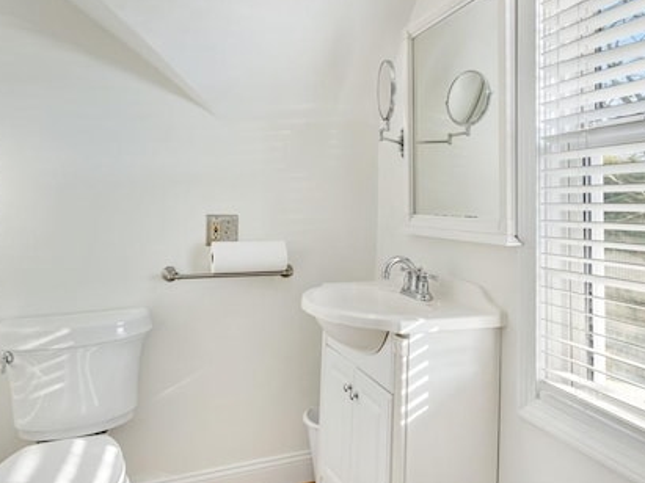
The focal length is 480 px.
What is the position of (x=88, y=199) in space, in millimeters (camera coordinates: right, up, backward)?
(-840, 154, -1804)

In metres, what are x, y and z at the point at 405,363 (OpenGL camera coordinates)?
(0.22, -0.32, -1.30)

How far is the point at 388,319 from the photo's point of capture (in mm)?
1304

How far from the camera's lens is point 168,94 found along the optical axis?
186 cm

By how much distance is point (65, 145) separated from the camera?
5.79 feet

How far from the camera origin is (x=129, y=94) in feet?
5.97

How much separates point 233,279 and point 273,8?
1.05m

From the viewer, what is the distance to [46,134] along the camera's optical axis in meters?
1.74

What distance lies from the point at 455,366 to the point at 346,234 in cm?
91

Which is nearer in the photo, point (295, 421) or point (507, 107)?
point (507, 107)

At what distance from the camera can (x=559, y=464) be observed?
1.23 meters

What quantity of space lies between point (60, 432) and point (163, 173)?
93 cm

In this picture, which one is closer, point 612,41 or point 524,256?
point 612,41

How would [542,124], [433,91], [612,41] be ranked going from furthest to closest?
[433,91] → [542,124] → [612,41]

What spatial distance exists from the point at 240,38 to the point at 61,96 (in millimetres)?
662

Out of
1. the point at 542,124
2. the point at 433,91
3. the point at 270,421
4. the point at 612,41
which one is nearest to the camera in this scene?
the point at 612,41

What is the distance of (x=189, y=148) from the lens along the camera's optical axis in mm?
1907

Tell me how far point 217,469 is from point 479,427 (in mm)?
1121

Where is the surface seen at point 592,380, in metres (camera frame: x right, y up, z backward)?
(0.68, -0.35, -1.21)

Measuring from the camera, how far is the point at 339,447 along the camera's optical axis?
1.62m

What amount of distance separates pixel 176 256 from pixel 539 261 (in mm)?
1309

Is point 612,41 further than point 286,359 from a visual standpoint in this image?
No

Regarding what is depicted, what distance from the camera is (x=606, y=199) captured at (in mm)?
1135
